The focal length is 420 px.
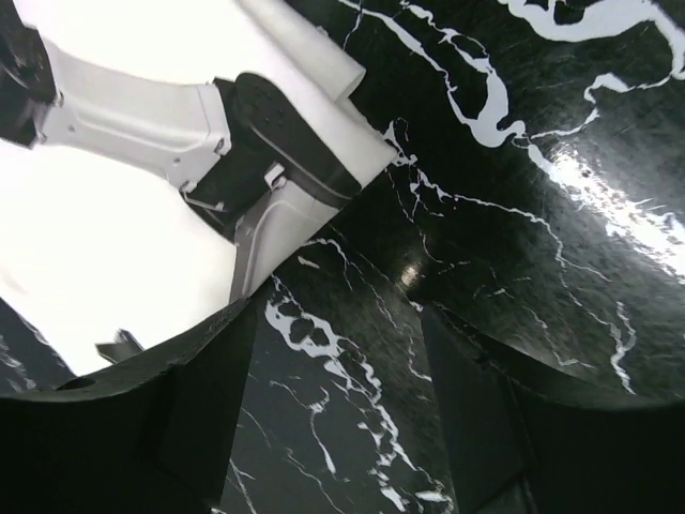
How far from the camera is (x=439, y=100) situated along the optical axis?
161mm

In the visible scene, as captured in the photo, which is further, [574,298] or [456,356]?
[574,298]

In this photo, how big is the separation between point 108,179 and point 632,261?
221 millimetres

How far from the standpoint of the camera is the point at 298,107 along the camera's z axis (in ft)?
0.519

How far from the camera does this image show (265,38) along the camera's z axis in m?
0.158

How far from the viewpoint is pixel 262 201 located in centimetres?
16.8

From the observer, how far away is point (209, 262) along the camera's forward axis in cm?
17.8

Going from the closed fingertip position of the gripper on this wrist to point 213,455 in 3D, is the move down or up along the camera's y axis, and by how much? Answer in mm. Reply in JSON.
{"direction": "down", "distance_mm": 31}

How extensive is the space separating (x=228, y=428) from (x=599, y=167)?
152mm

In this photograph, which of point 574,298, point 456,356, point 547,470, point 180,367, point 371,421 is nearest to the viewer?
point 547,470

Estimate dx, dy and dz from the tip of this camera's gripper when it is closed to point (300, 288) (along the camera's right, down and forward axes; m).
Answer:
(-0.019, -0.006, 0.054)

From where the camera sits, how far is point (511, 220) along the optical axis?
16.2 centimetres

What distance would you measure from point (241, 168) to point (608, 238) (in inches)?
5.64

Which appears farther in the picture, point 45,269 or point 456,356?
point 45,269

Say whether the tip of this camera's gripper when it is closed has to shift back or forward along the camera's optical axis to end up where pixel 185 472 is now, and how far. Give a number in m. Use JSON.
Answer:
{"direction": "back", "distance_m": 0.061}

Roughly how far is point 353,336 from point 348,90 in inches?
4.28

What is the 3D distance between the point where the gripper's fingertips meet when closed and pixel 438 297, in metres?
0.053

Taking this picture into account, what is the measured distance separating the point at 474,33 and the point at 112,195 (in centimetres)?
16.9

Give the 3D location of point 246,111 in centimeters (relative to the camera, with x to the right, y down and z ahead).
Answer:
(-3.9, -6.0, 16.7)

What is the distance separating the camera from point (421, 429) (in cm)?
19.8

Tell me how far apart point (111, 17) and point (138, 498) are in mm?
187

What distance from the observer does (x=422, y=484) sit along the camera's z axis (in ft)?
0.673

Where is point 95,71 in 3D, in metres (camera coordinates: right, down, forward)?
(-0.110, -0.084, 0.182)

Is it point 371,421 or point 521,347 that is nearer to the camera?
point 521,347

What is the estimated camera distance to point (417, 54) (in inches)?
6.28

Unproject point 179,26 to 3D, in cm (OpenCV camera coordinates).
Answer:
(-6.7, -9.5, 16.7)

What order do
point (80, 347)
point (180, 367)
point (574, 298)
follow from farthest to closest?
point (80, 347)
point (574, 298)
point (180, 367)
